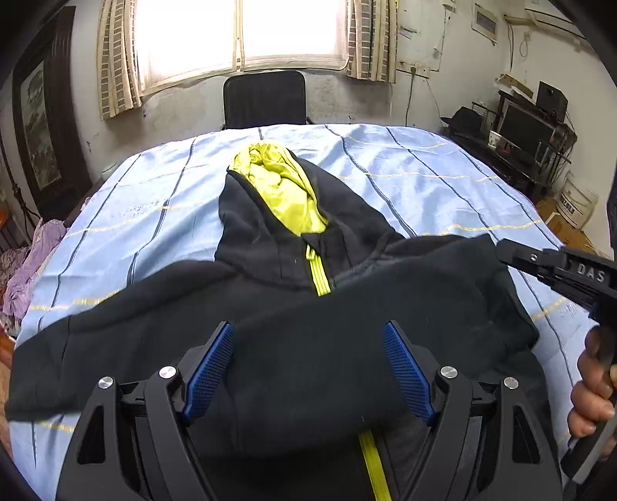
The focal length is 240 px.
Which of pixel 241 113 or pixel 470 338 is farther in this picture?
pixel 241 113

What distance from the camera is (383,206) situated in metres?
0.306

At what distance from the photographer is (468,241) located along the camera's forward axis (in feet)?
0.717

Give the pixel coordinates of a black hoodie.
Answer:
[292,347]

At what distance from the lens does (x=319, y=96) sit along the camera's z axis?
3.533 ft

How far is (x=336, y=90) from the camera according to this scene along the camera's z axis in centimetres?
106.0

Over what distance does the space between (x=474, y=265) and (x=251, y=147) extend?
1.163 feet

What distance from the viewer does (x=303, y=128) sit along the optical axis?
510 millimetres

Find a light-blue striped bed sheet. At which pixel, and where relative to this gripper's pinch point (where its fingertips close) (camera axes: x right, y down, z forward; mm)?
(405, 173), offset (171, -194, 249)

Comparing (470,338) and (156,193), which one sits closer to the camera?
(470,338)

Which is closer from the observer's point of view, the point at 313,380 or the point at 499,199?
the point at 313,380

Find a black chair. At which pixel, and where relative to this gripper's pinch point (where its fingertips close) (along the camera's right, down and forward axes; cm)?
(264, 98), offset (-23.4, -88.9, 87.6)

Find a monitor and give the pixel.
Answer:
(528, 127)

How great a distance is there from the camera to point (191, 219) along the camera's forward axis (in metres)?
0.270

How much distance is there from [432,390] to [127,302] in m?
0.242

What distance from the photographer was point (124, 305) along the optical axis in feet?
0.570

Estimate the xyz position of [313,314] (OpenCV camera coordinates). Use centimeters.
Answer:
(0.3, 4.1, 18.2)

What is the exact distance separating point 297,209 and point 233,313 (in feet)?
0.434

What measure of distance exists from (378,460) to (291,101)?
1359mm

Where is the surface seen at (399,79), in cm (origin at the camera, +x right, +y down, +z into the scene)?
(52.4, -107.1, 100.9)

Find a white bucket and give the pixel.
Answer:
(579, 200)

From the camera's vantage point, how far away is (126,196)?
33.4 centimetres
